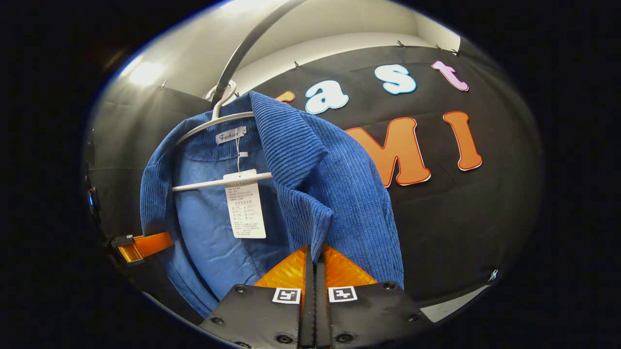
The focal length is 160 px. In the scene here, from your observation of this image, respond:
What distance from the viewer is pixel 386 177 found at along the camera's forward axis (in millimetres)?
605

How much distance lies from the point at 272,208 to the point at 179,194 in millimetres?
169

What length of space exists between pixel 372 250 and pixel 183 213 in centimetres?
27.8

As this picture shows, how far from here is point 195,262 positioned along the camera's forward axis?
0.570ft

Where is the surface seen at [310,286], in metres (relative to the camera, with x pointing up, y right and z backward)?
(-0.075, -0.001, -0.072)

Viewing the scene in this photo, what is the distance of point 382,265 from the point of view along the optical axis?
0.133 meters

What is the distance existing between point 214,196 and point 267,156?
130 mm

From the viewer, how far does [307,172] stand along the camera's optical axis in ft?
0.452

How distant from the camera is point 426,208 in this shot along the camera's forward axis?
530 mm

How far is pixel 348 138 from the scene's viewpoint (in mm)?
170

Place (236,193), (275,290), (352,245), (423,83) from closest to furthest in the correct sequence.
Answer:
1. (275,290)
2. (352,245)
3. (236,193)
4. (423,83)

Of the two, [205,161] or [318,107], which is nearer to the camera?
[205,161]

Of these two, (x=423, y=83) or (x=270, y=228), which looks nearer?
(x=270, y=228)

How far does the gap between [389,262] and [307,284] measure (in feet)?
0.375

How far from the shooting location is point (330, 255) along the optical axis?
0.377ft

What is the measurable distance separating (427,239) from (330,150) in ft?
2.351

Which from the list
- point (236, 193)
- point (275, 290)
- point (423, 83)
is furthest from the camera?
point (423, 83)

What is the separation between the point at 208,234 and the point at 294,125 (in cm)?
21.6

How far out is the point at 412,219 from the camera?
556 mm

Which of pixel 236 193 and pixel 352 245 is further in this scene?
pixel 236 193

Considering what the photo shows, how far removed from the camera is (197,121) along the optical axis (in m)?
0.187

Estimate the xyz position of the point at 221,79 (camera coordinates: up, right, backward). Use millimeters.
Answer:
(185, -149, -173)

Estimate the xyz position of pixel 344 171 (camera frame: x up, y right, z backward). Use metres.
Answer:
(0.007, 0.034, -0.157)
